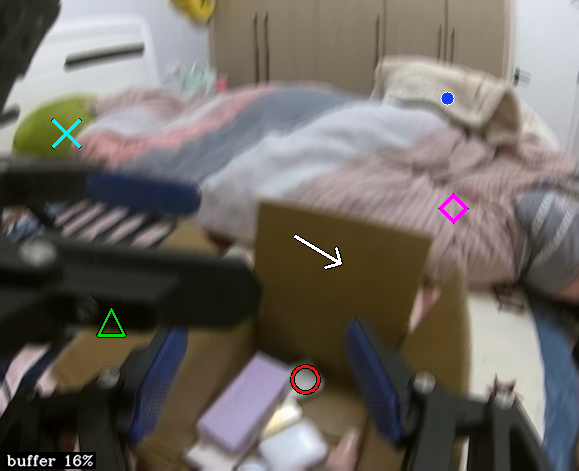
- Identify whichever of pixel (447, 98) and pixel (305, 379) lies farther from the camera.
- pixel (447, 98)
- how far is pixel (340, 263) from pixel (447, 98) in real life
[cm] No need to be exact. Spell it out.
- sixty-one centimetres
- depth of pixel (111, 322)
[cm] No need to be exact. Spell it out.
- five centimetres
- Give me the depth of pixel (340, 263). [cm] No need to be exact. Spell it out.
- twenty-one centimetres
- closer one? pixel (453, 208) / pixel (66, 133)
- pixel (453, 208)
